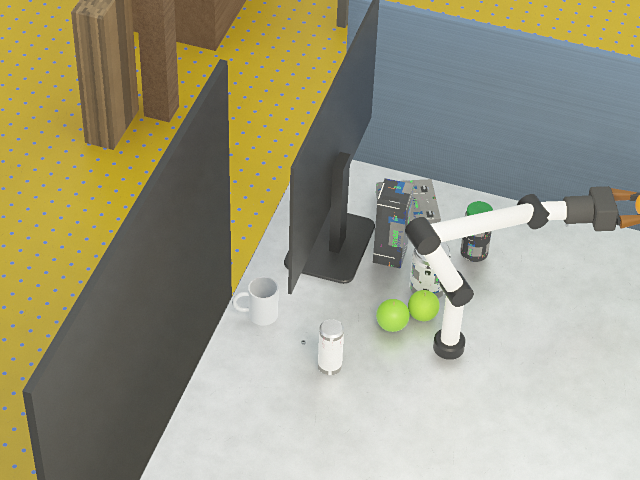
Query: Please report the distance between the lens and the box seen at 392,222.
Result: 3.63 metres
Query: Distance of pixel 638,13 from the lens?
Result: 5.71 metres
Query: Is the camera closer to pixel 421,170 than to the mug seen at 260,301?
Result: No
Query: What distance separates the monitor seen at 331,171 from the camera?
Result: 3.57 metres
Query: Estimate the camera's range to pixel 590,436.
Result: 3.41 metres
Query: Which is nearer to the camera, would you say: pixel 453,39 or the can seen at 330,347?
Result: The can seen at 330,347
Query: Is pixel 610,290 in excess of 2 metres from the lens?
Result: Yes
